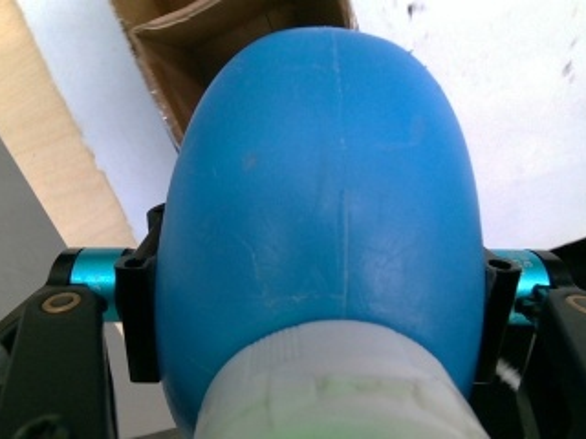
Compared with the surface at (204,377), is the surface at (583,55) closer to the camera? No.
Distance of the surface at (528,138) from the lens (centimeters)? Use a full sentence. The z-distance from the camera to the surface at (528,138) is 36.6 cm.
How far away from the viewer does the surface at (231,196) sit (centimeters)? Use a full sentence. The surface at (231,196) sits 7.0 cm from the camera.
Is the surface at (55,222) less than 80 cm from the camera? Yes.
